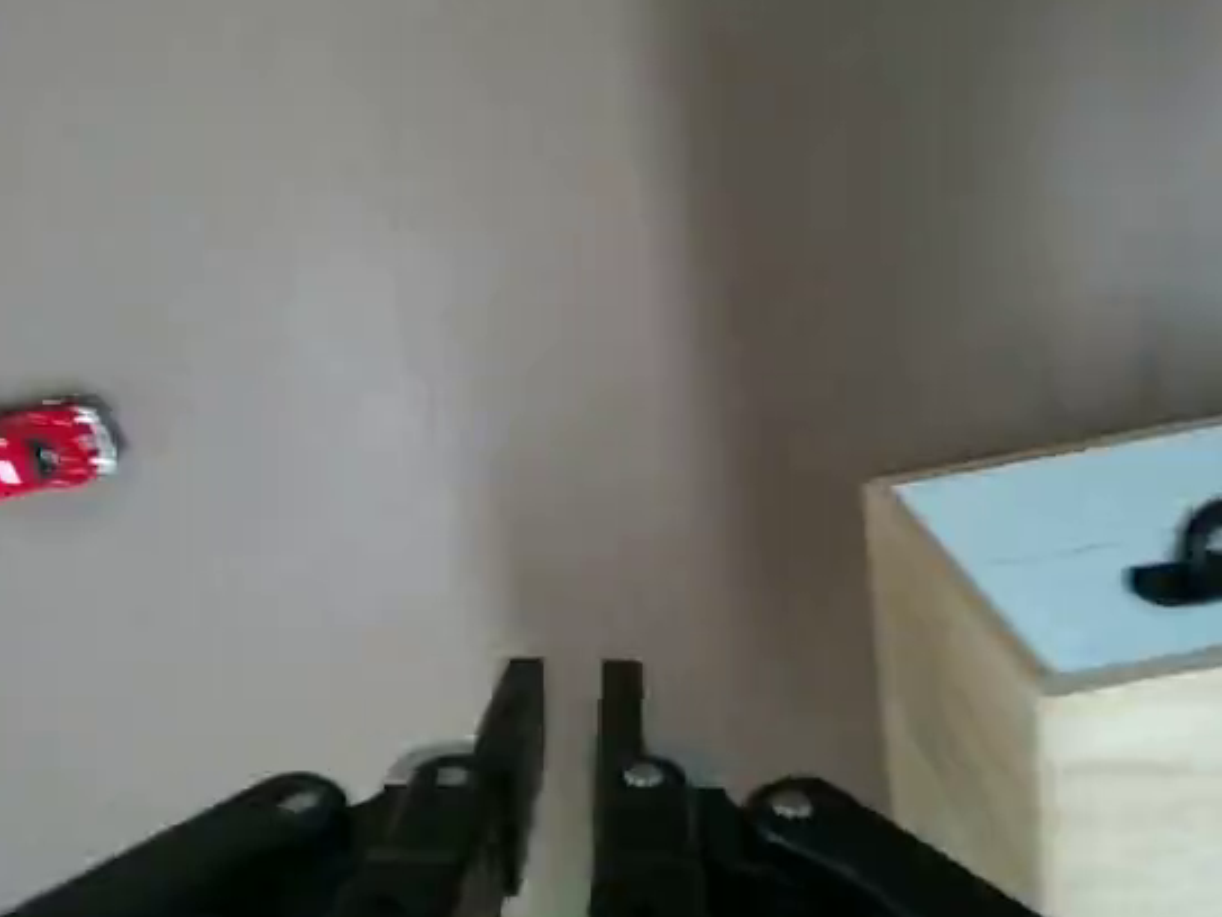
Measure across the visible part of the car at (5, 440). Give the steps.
Actual span ≈ 4.9 cm
Edge pixels: (0, 408), (16, 496)
Span in pixels = sqrt((16 - 0)^2 + (496 - 408)^2) = 89 px
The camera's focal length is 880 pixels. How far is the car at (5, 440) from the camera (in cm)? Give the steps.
Distance from the camera = focal length * actual span / span in pixels = 880 * 4.9 / 89 = 48.4 cm
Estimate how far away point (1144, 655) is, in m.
0.31
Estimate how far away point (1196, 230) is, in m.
0.46
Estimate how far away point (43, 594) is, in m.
0.51
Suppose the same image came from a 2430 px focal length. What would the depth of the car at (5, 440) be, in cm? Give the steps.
Distance from the camera = focal length * actual span / span in pixels = 2430 * 4.9 / 89 = 133.8 cm
